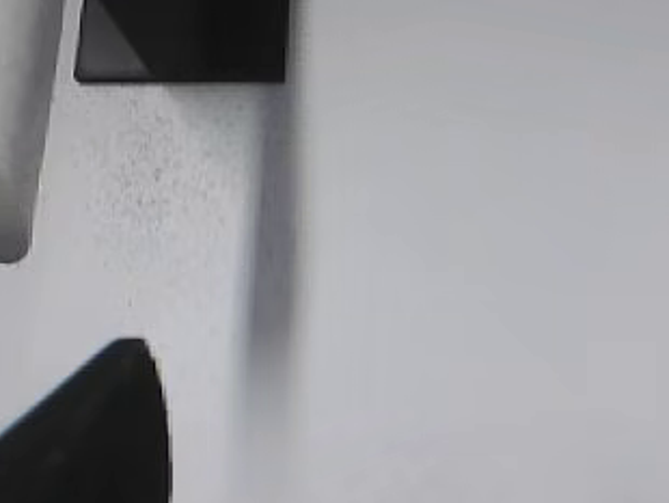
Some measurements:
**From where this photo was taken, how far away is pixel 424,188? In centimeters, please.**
38.4

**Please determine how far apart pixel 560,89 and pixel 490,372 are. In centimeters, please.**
11.0

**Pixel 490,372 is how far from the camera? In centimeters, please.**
36.4

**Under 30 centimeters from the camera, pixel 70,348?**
No

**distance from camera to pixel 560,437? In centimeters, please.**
35.6

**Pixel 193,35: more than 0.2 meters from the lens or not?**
Yes

